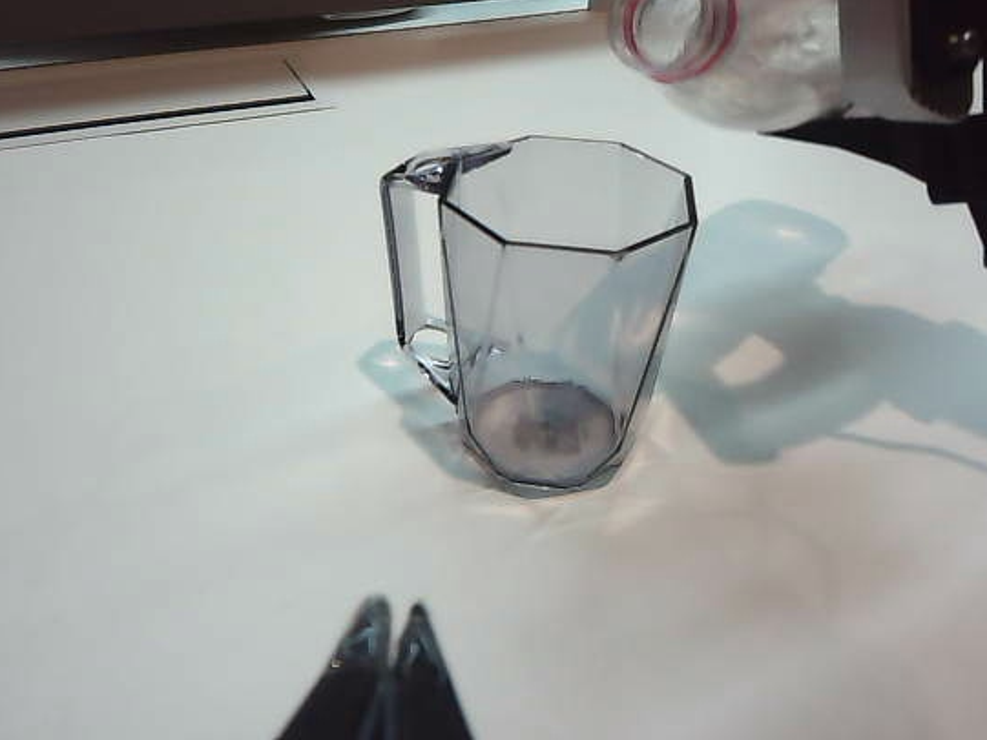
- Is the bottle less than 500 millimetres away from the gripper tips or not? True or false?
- True.
